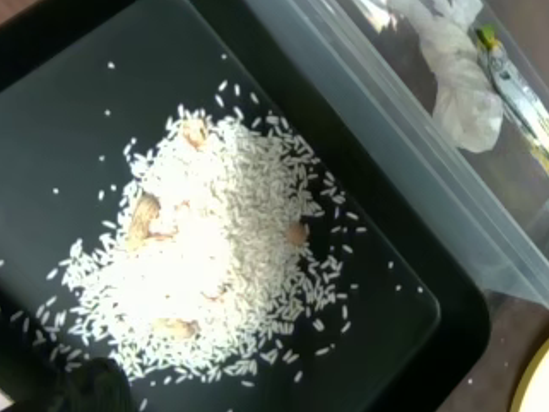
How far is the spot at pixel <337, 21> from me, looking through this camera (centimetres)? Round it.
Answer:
21 cm
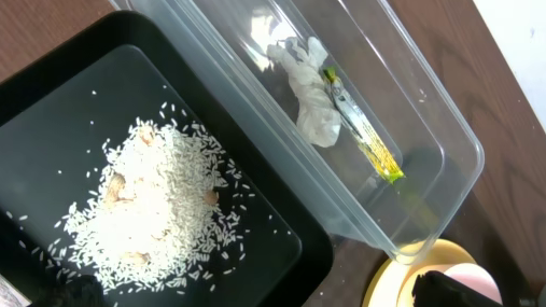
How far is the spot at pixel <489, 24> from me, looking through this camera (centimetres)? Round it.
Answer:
49 cm
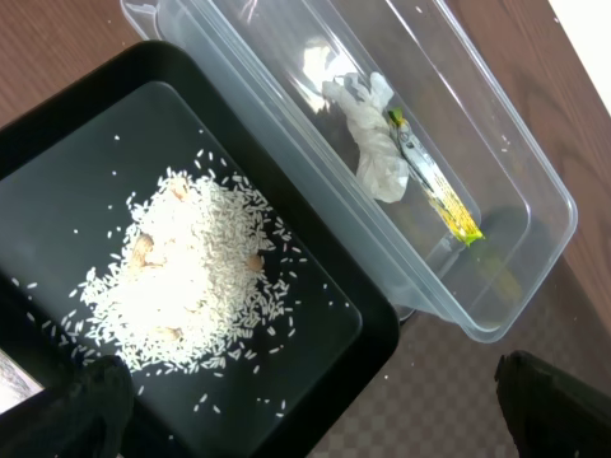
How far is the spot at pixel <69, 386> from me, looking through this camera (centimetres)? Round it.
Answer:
8 cm
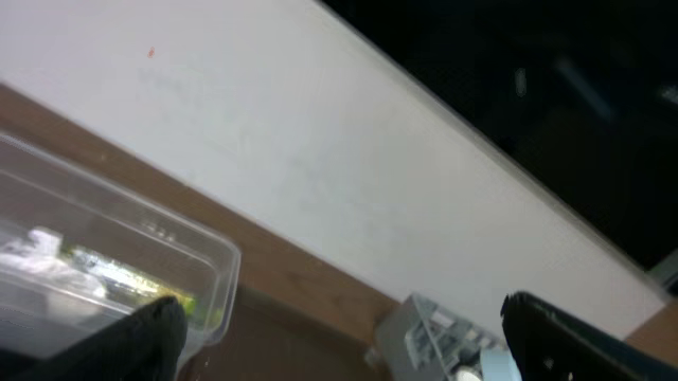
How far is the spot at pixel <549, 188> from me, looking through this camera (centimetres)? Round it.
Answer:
70 cm
